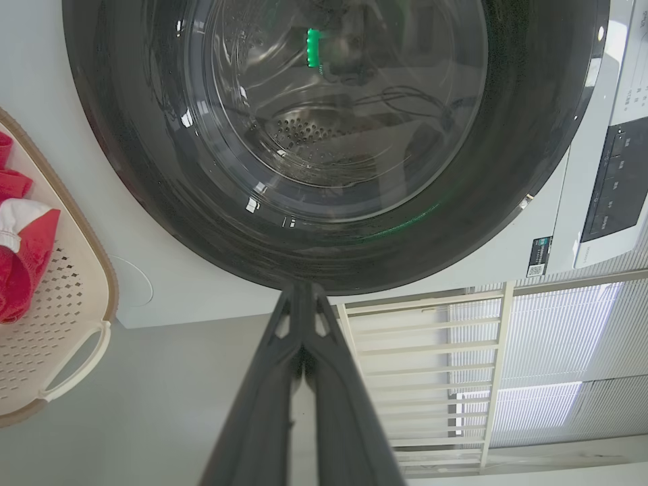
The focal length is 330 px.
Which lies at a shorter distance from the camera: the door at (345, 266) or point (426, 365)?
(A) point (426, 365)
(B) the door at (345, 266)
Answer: B
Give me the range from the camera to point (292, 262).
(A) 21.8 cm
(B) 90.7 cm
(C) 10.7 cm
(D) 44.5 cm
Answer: D
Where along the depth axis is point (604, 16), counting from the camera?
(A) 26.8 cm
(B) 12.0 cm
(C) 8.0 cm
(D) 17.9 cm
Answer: A
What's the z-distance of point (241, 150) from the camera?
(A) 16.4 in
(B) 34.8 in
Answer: A
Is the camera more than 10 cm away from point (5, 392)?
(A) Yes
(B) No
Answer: A
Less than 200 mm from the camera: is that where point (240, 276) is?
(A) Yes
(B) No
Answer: B
